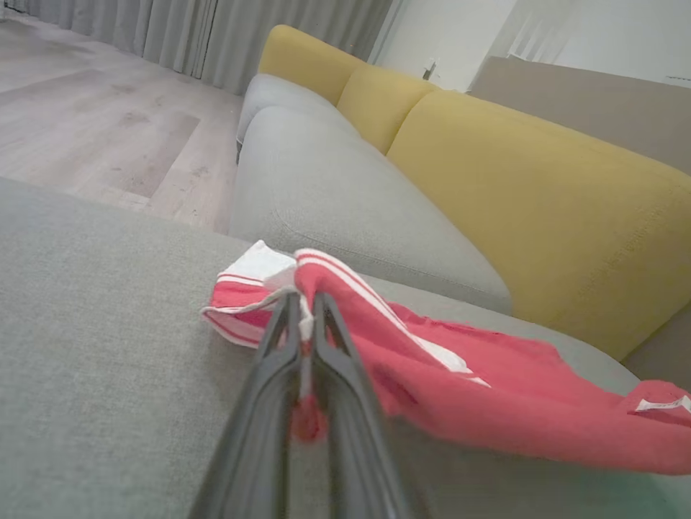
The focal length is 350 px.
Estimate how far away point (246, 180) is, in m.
0.881
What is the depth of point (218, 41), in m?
3.041
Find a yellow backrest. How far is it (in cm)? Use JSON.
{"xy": [600, 231], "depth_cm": 65.9}
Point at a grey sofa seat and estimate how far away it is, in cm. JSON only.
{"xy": [324, 199], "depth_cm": 66.7}
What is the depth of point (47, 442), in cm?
16.1
